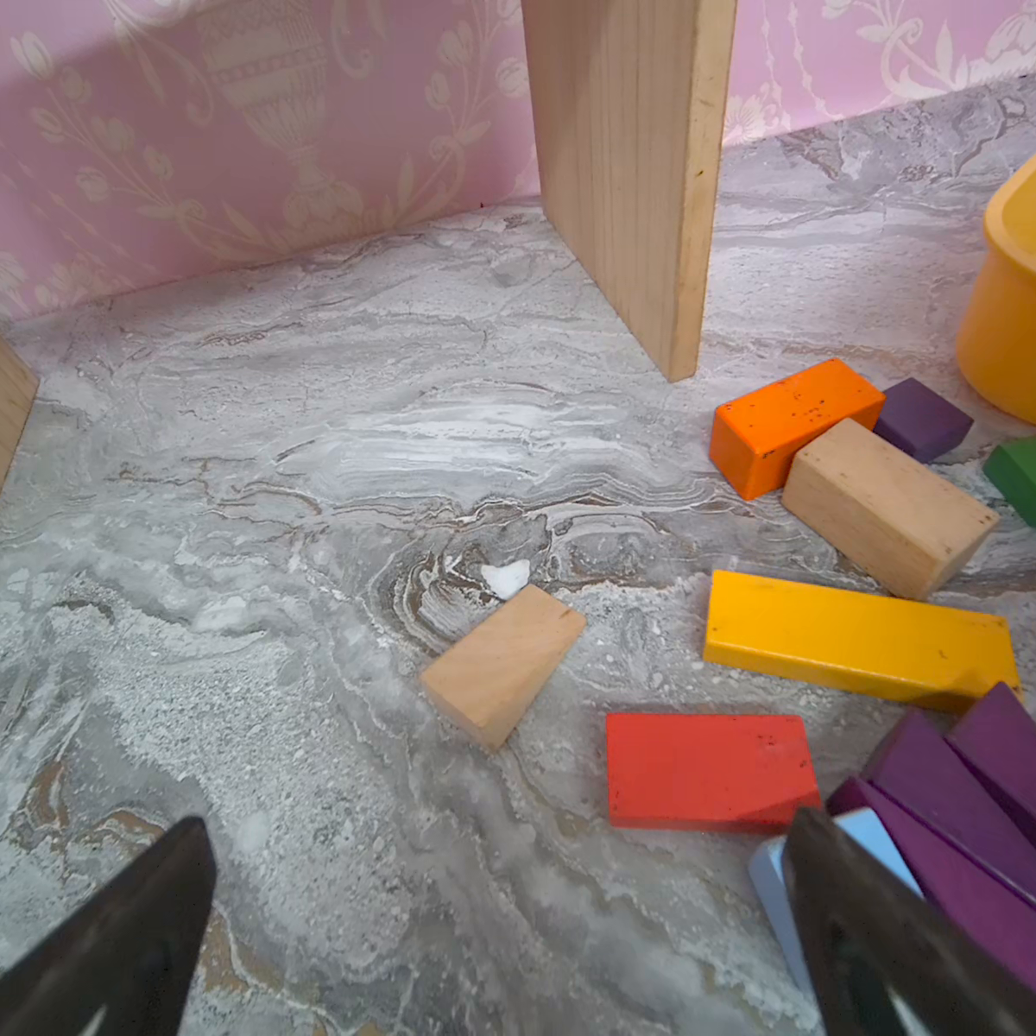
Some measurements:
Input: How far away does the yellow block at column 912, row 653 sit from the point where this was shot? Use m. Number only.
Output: 0.186
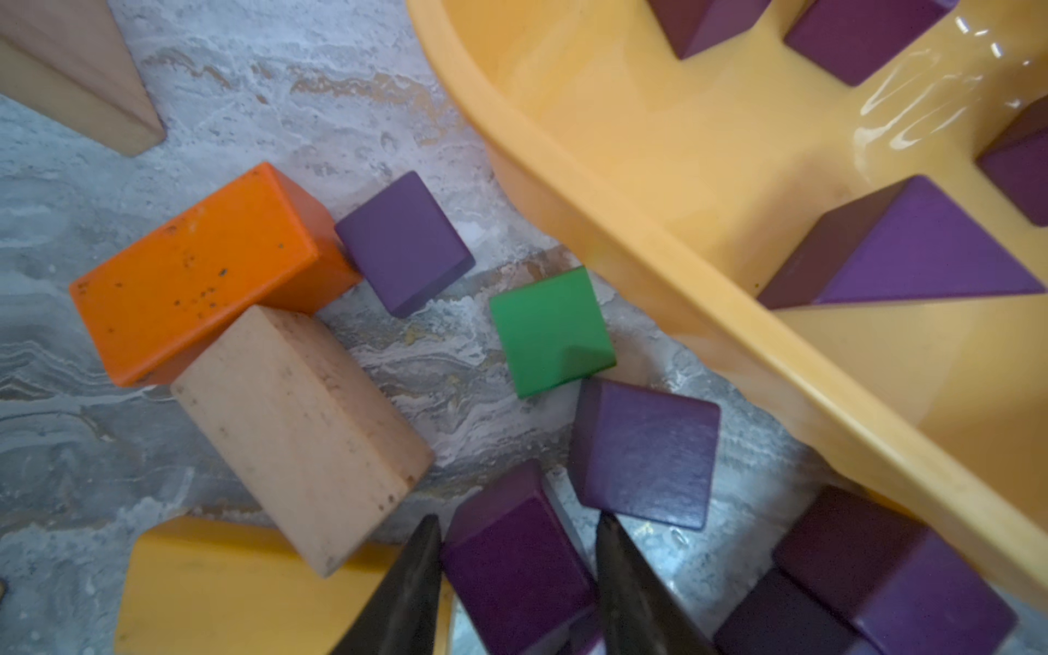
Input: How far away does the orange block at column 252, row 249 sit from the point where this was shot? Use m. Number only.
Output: 0.094
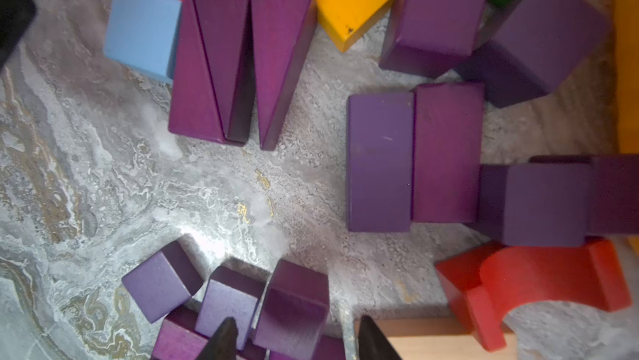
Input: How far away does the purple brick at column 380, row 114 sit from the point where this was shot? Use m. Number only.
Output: 0.113
